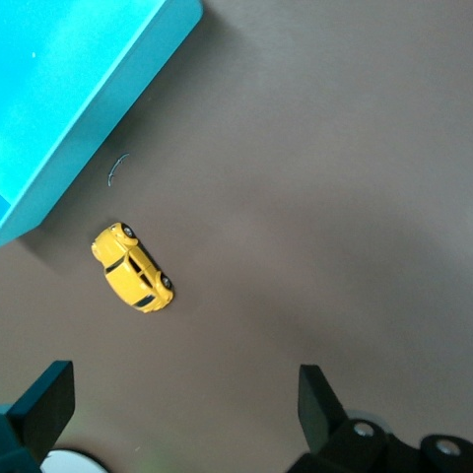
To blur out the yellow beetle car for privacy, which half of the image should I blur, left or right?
left

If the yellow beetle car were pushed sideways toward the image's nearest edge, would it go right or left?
left

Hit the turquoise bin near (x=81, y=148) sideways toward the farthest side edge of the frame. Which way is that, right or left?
right

